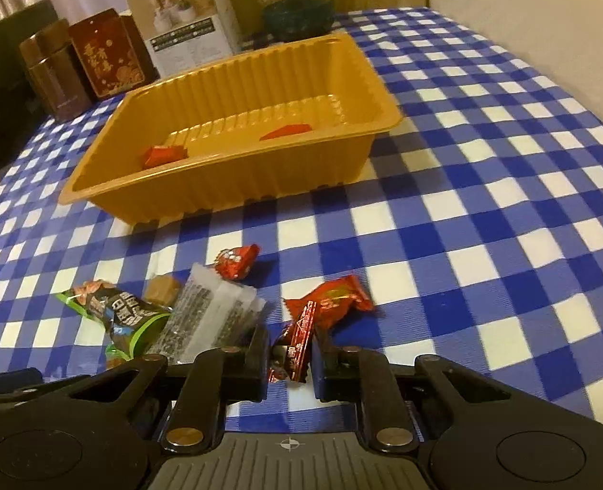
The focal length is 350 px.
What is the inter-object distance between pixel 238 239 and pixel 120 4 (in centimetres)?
149.3

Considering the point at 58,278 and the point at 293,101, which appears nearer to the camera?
the point at 58,278

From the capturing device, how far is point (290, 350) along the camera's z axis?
0.131 m

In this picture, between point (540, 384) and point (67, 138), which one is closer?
point (540, 384)

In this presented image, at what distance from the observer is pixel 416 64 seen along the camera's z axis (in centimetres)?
40.5

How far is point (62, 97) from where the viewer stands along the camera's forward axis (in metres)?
0.511

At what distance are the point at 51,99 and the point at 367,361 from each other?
70.6 centimetres

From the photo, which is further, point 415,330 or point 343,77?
point 343,77

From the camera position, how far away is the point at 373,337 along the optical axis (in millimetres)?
192

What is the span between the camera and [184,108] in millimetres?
384

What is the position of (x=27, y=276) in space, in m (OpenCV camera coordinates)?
(-0.278, 0.032, 0.286)

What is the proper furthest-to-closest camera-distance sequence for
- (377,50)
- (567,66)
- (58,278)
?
1. (377,50)
2. (567,66)
3. (58,278)

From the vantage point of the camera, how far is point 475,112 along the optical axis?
0.315 m

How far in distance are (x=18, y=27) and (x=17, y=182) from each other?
0.513 metres

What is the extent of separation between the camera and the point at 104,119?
1.633 ft

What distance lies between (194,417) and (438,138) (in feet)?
1.000

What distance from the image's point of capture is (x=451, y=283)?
20.3 centimetres

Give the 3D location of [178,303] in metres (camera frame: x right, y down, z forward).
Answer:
(-0.071, 0.034, 0.198)

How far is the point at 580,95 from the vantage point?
0.300 meters

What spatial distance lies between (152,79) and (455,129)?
0.536 metres

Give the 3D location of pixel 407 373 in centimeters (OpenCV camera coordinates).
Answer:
(2.8, 3.3, 8.6)

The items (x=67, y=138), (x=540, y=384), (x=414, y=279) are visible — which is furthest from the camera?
(x=67, y=138)

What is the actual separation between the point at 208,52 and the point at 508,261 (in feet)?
1.693
